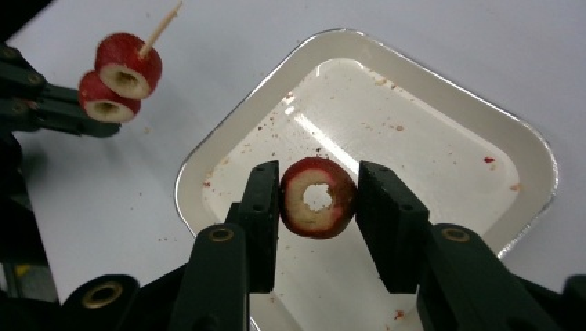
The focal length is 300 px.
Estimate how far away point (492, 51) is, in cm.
16.4
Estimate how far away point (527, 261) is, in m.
0.128
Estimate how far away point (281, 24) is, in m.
0.225
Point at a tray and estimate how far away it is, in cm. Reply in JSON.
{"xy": [348, 105], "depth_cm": 17.8}
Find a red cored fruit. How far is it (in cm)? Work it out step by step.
Position in the image: (319, 224)
Edge pixels: (317, 157), (317, 237)
Size in pixels = 237 − 157 = 80 px
Real size ≈ 2.3 cm
Depth = focal length × real size / size in pixels = 300 × 2.3 / 80 = 8.6 cm
